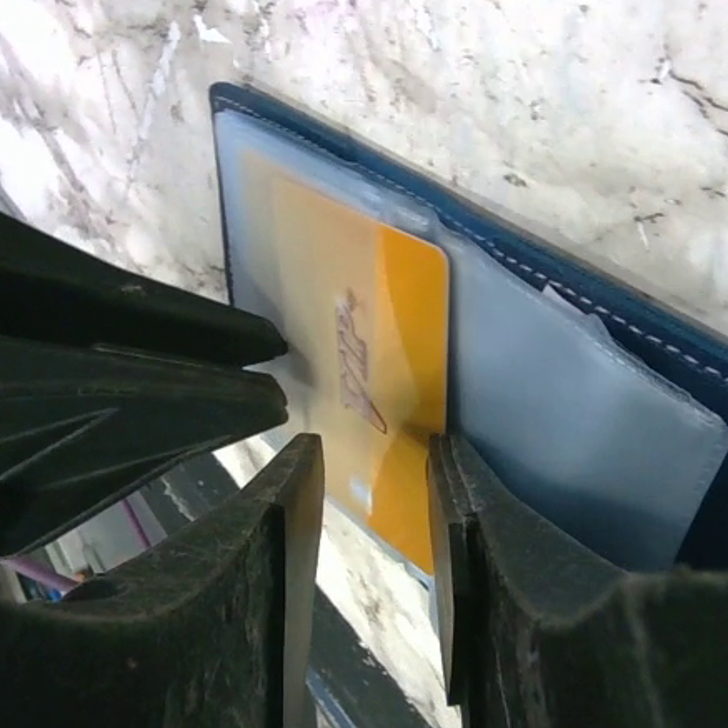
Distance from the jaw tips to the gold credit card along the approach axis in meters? 0.028 metres
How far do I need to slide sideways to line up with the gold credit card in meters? 0.006 metres left
